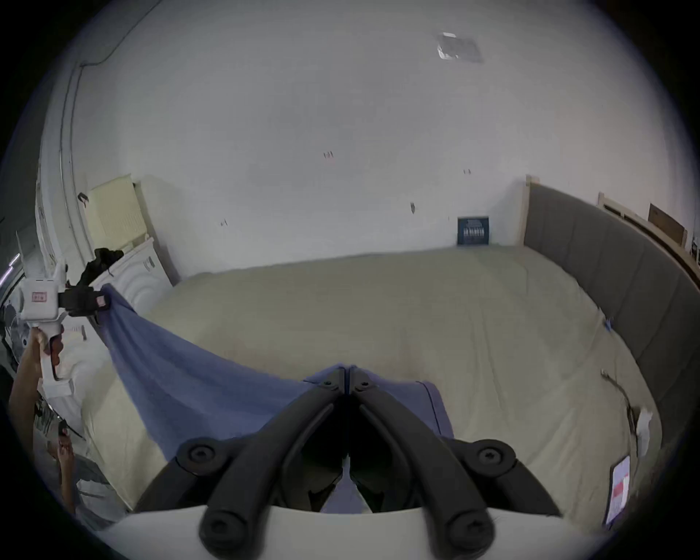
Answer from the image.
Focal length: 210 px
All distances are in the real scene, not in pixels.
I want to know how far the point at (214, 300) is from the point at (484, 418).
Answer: 101.8 centimeters.
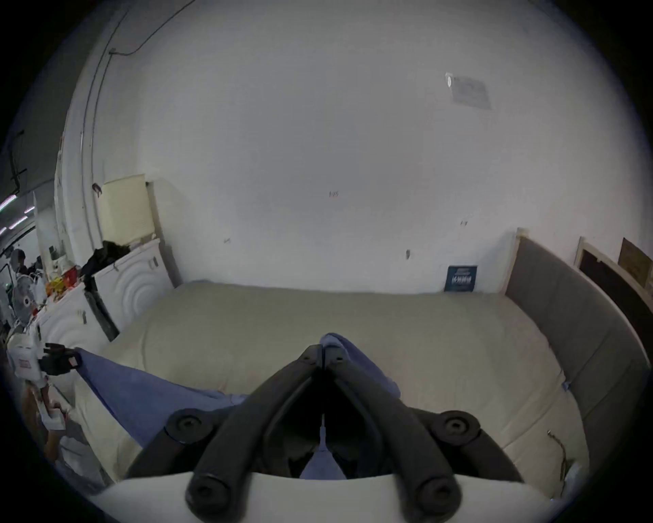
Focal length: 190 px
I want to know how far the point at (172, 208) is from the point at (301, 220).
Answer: 98.6 centimeters.
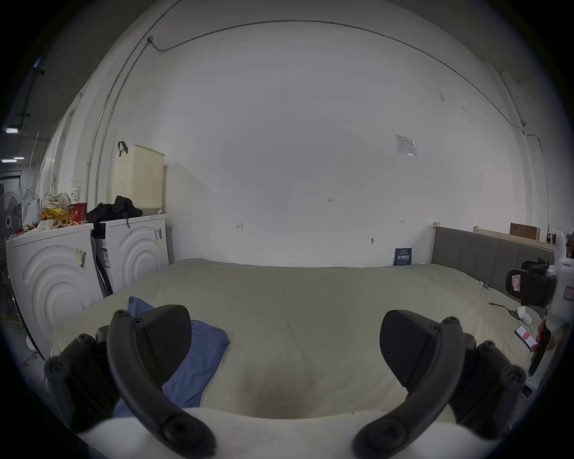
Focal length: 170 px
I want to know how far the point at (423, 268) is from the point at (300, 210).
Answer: 102.4 centimeters.
